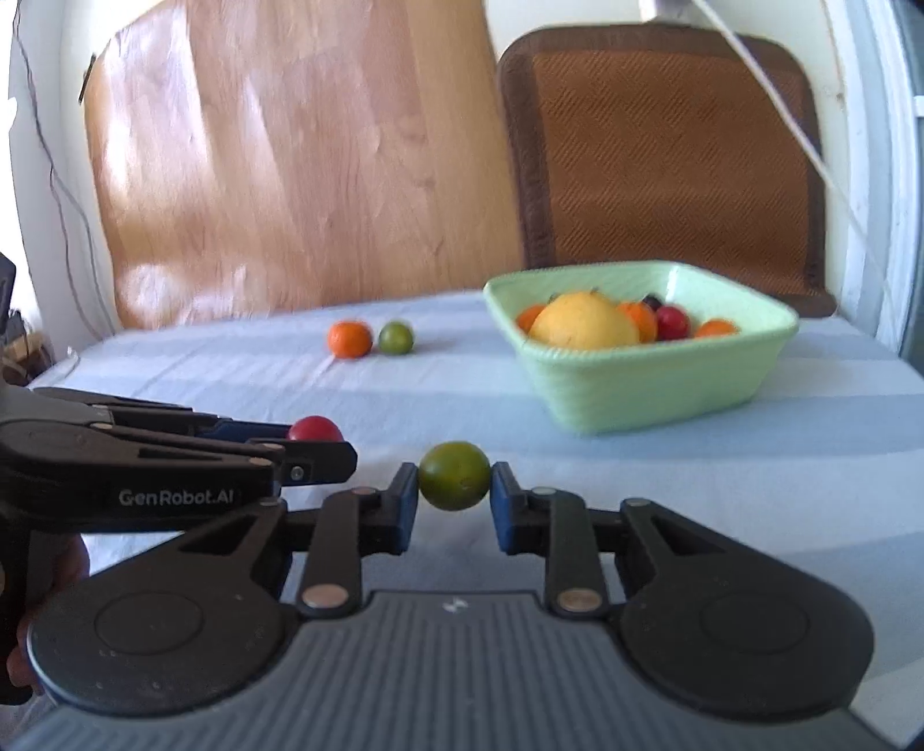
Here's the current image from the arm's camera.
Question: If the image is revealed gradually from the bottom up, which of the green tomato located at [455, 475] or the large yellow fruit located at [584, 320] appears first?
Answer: the green tomato

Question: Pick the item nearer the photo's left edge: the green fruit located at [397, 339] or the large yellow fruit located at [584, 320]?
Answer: the green fruit

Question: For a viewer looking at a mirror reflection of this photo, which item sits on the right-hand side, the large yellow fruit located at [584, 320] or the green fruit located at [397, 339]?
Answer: the green fruit

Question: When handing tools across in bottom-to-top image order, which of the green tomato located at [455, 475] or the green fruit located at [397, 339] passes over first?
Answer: the green tomato

